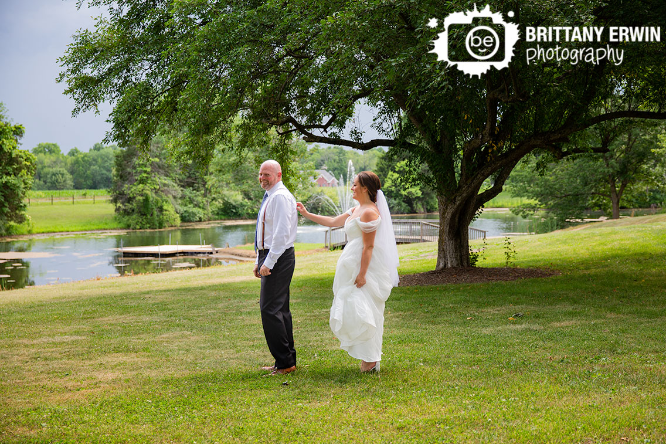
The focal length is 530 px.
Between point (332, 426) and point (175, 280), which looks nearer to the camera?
point (332, 426)

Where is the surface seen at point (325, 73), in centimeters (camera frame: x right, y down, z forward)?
(-16, -309, 1106)

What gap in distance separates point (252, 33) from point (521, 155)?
6.88 m

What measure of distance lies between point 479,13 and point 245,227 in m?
53.8

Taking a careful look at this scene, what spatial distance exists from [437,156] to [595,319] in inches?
244

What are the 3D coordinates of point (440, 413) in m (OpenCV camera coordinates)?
(0.87, 1.55, 4.33)

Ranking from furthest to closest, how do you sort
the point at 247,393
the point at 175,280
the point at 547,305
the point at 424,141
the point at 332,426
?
the point at 175,280, the point at 424,141, the point at 547,305, the point at 247,393, the point at 332,426

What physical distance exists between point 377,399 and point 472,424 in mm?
959

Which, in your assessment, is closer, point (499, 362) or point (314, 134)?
point (499, 362)

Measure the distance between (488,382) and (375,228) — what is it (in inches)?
73.5

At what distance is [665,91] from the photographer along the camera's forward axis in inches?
514

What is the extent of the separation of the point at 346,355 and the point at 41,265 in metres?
29.7

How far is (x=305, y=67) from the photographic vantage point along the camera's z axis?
1249cm

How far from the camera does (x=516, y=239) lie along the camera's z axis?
2508 cm

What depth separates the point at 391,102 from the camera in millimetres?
14344

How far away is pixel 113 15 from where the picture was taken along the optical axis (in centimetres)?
1442

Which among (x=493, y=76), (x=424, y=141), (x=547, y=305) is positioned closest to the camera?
(x=547, y=305)

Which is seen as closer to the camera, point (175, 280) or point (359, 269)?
point (359, 269)

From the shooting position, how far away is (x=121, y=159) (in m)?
59.2

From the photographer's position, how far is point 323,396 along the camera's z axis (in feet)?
16.2

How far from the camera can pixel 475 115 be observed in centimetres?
1294

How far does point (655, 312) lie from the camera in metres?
8.61

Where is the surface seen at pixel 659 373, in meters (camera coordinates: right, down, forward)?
(3.16, 1.47, 5.14)
